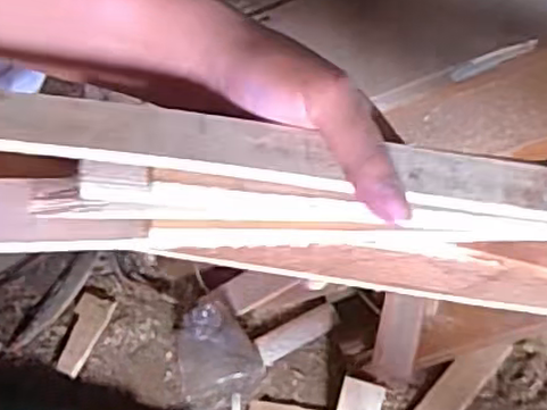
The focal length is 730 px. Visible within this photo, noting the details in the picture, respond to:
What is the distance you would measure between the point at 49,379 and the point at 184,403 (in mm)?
134

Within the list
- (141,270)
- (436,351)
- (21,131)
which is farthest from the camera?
(141,270)

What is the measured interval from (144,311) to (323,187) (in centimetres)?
44.7

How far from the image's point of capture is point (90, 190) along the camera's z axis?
1.068 ft

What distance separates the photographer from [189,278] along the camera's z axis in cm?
73.8

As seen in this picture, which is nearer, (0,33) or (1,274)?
(0,33)

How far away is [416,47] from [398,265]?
275 millimetres

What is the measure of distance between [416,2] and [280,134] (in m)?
0.329

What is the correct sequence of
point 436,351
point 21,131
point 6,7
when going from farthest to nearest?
point 436,351 > point 6,7 > point 21,131

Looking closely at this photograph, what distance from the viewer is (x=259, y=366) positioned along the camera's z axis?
70.0 cm

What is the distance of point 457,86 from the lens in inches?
23.80

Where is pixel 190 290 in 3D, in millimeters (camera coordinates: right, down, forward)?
(-84, 86, 736)

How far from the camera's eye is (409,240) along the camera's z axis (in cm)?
37.6

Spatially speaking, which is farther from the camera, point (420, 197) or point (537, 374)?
point (537, 374)

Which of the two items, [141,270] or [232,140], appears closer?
[232,140]

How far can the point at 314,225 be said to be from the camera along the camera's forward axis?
1.157 feet

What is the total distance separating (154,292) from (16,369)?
150 millimetres

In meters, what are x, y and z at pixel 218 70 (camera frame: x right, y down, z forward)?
(-0.026, -0.064, 0.347)

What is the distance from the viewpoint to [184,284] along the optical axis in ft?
2.421

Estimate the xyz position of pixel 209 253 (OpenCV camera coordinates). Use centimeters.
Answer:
(-3.1, 2.4, 35.4)

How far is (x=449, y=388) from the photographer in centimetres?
69.5

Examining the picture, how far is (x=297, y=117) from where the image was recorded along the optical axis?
0.336 metres

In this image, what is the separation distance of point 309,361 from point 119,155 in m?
0.450
